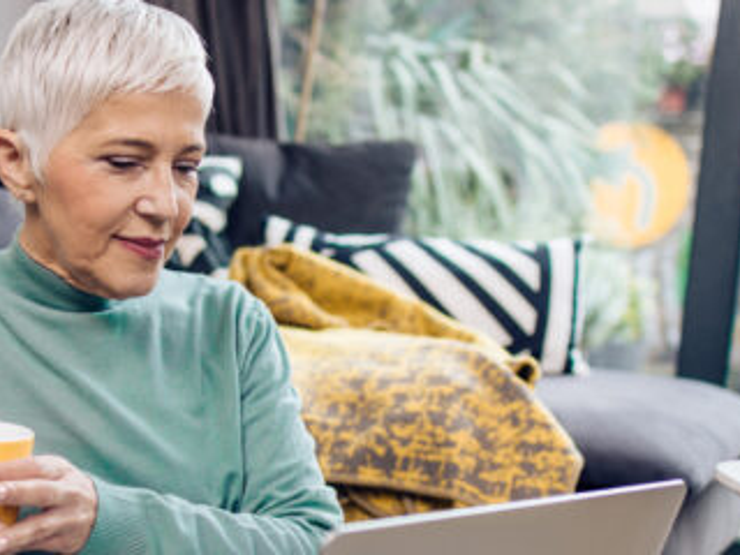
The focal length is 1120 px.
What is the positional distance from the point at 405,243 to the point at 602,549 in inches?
66.0

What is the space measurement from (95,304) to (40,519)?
1.06 ft

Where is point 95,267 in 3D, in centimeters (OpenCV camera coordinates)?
(-24, -1, 95)

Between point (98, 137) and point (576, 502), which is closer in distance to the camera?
point (576, 502)

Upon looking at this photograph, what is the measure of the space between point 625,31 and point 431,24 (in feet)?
1.67

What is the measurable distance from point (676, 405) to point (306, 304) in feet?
2.32

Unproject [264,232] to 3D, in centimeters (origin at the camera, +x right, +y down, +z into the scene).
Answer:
(-23, -10, 243)

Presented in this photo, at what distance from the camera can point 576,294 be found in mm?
2374

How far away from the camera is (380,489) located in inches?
62.7

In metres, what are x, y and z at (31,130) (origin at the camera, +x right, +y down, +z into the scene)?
(-0.29, -0.13, 0.94)

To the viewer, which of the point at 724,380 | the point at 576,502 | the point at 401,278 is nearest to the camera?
the point at 576,502

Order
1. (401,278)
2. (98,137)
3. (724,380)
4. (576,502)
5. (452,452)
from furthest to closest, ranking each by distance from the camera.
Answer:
(724,380)
(401,278)
(452,452)
(98,137)
(576,502)

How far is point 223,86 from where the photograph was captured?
3.03 meters

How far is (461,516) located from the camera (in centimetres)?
61

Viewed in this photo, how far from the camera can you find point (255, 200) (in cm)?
252

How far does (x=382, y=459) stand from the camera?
5.15 feet

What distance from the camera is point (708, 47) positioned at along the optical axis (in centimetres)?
288

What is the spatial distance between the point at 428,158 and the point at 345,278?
109 cm

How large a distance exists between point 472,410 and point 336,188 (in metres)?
1.06

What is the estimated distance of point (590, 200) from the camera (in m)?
3.02

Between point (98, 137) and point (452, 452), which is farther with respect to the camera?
point (452, 452)

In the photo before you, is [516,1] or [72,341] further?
[516,1]

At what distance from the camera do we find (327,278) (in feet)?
6.80
